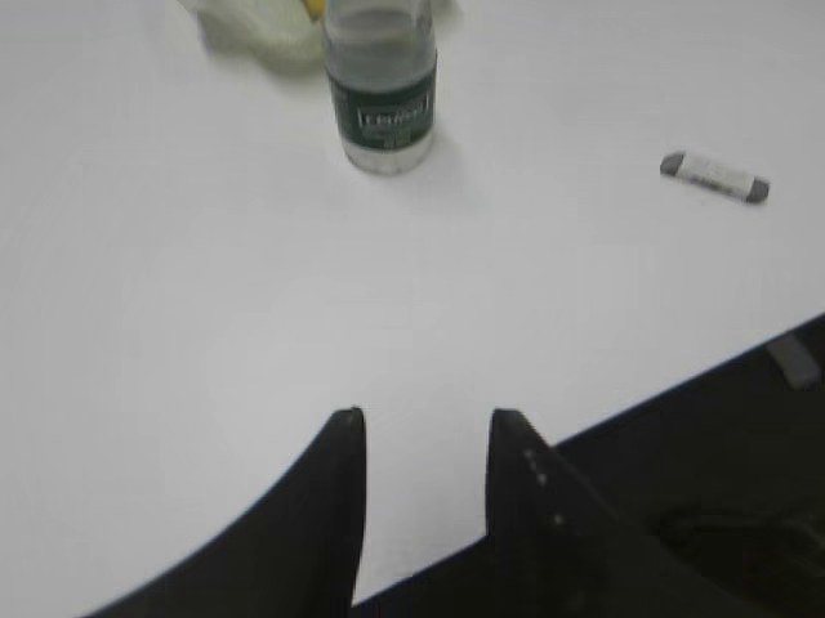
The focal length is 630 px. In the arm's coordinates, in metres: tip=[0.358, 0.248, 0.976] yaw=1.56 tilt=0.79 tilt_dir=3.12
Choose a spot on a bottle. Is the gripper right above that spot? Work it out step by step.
Bottle: pixel (379, 41)
Going straight down, the gripper lands at: (413, 525)
Error right in the image ≈ -0.021 m
Error up in the image ≈ 0.221 m
Image right, in the arm's axes = (cos(yaw), sin(yaw)) = (cos(1.56), sin(1.56)) = (0.011, 1.000)
Image up, in the arm's axes = (-sin(yaw), cos(yaw)) = (-1.000, 0.011)
Move = error right × image right + error up × image up = -0.021 × (0.011, 1.000) + 0.221 × (-1.000, 0.011) = (-0.221, -0.019) m
Target = tip + move = (0.358, 0.248) + (-0.221, -0.019) = (0.137, 0.229) m
Distance to move = √((-0.221)² + (-0.019)²) = 0.222 m
Lined up (within 0.02 m)? 0.222 ≥ 0.02, so no
